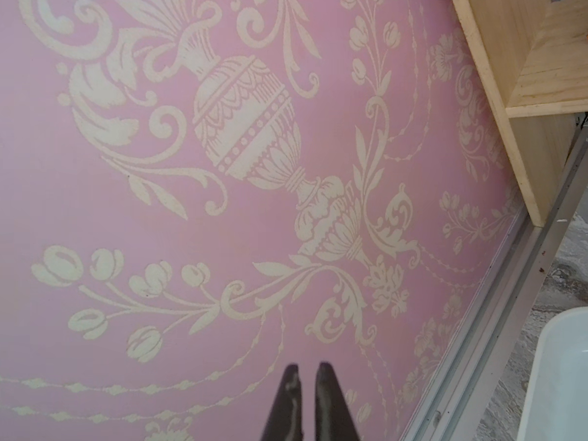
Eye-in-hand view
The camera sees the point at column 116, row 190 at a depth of 0.209 m.
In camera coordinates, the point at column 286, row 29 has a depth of 0.243 m.
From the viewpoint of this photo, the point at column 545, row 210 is 0.466 m away.
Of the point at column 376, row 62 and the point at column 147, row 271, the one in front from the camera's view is the point at column 147, row 271.
